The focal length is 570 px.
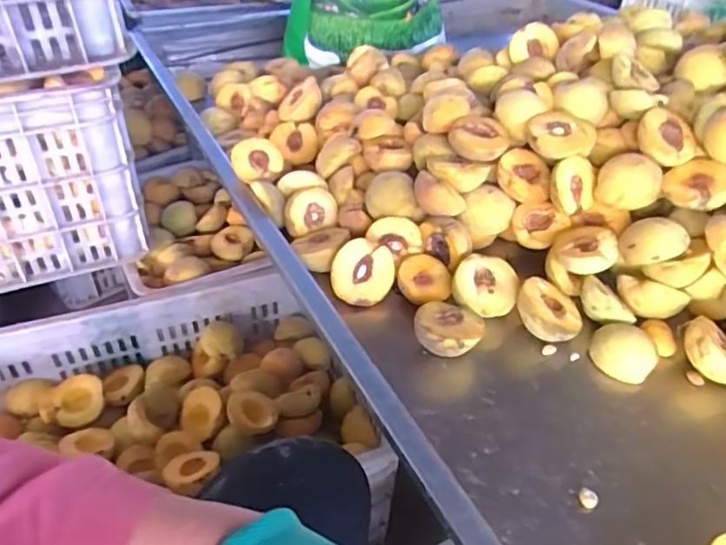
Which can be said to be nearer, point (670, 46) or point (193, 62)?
point (670, 46)

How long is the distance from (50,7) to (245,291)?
434 millimetres

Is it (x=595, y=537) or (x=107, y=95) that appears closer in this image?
(x=595, y=537)

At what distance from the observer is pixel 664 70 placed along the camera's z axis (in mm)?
794

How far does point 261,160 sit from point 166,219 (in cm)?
34.1

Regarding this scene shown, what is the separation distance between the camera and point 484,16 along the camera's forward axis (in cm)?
158.9

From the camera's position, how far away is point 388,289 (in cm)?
62.8

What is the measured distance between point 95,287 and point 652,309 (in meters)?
1.060

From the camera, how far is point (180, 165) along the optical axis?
1.110m

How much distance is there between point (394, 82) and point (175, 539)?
2.476 ft

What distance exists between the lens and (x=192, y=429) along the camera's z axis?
74.5 centimetres

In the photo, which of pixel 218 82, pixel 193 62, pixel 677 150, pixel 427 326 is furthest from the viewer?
pixel 193 62

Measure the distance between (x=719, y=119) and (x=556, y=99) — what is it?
0.181 metres

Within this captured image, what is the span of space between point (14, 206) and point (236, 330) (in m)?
0.340

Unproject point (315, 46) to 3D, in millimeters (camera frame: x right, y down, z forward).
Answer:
(-91, -435, 1104)

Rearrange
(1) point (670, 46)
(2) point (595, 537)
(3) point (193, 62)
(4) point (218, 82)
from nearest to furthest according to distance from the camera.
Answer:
(2) point (595, 537)
(1) point (670, 46)
(4) point (218, 82)
(3) point (193, 62)

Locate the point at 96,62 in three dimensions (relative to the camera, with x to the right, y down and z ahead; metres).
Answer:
(-0.307, -0.243, 0.662)

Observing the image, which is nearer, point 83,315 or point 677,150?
point 677,150

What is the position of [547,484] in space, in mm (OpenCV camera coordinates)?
(150, 173, 467)

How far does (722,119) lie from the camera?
0.629m

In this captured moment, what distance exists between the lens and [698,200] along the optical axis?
2.032ft

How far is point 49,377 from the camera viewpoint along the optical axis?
81.7 cm

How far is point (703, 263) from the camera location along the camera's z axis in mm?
576
